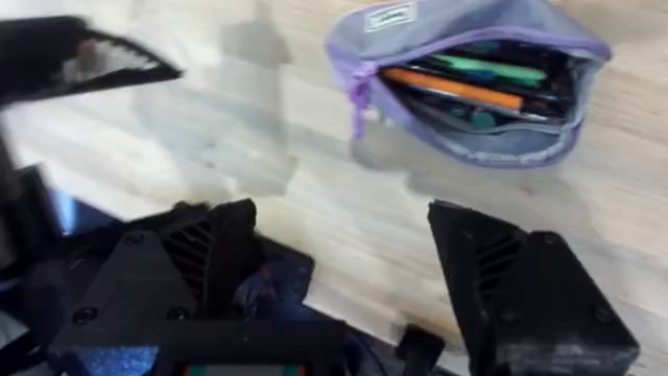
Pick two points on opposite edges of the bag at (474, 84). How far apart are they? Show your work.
Real span: about 18.9 cm
Opposite edges: (344, 84), (592, 84)
Span in pixels = 592 - 344 = 248 px
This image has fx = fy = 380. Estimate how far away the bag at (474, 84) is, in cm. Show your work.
Depth = focal length * real span / span in pixels = 380 * 18.9 / 248 = 29.0 cm
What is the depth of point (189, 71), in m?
0.440
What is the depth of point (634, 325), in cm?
36.6
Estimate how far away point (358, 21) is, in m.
0.312
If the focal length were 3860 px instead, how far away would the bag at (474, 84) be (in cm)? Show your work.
Depth = focal length * real span / span in pixels = 3860 * 18.9 / 248 = 294.2 cm
